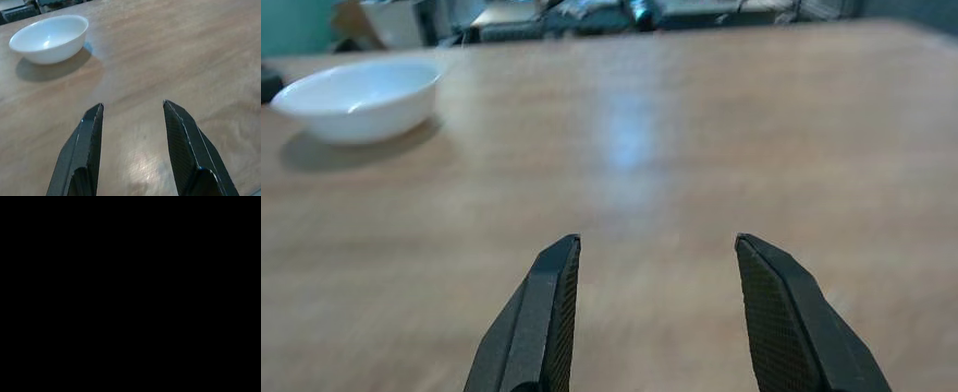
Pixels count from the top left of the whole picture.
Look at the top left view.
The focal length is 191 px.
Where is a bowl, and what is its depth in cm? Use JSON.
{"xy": [50, 37], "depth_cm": 42.1}
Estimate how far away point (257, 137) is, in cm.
19.1
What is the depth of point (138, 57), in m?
0.34
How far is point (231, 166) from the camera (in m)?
0.17
